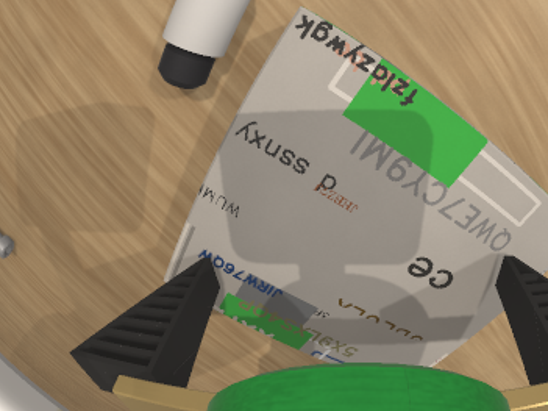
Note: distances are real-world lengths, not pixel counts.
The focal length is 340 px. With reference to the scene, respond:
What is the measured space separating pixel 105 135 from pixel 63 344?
8.79 inches

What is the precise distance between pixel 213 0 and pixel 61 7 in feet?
0.298

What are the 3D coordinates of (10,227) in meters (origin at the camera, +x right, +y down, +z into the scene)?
(-0.190, 0.014, 0.197)

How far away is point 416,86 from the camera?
81mm

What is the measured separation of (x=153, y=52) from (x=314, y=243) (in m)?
0.095

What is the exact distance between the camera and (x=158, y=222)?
0.161m

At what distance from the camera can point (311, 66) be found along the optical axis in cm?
8.5

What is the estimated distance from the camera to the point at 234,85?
4.80 inches

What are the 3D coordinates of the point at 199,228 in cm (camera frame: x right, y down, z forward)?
(-2.6, 0.8, 11.9)

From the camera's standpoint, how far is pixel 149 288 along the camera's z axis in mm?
186

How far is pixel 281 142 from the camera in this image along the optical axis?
98 mm

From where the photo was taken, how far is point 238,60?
0.117 m

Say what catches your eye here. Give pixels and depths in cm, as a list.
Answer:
- box (361, 210): 10.2 cm
- plug (203, 22): 9.3 cm

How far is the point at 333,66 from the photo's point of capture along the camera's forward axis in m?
0.084
